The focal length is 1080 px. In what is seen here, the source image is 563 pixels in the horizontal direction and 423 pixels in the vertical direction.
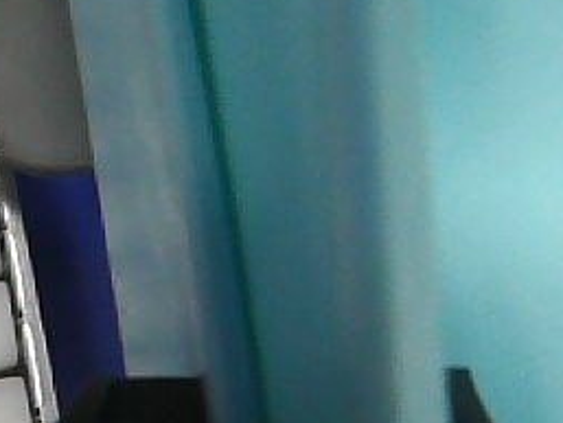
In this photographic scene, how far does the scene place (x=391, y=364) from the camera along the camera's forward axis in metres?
0.074

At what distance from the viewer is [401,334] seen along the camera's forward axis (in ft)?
0.238

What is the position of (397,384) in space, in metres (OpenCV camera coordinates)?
(0.008, 0.012, 0.075)

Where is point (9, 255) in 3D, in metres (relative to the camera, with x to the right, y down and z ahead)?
(-0.101, 0.016, 0.405)

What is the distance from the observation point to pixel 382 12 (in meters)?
0.064

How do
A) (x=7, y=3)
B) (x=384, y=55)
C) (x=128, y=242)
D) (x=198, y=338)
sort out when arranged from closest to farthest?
(x=384, y=55)
(x=198, y=338)
(x=128, y=242)
(x=7, y=3)

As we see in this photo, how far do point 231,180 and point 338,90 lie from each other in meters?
0.023

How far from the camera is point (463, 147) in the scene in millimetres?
218

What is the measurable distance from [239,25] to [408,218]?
22 millimetres

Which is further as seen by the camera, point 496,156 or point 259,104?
point 496,156

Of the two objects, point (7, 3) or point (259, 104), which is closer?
point (259, 104)

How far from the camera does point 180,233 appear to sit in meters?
0.097

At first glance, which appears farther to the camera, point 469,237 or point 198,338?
point 469,237

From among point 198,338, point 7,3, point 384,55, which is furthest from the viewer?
point 7,3

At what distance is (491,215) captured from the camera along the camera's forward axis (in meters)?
0.216

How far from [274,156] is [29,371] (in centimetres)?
31.6

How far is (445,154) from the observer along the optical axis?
22.1cm

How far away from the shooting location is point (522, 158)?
0.214 meters

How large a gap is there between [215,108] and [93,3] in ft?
0.316

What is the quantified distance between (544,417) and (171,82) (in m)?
0.159

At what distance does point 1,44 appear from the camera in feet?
1.450

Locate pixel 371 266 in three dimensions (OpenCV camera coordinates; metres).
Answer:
(0.006, 0.004, 0.071)
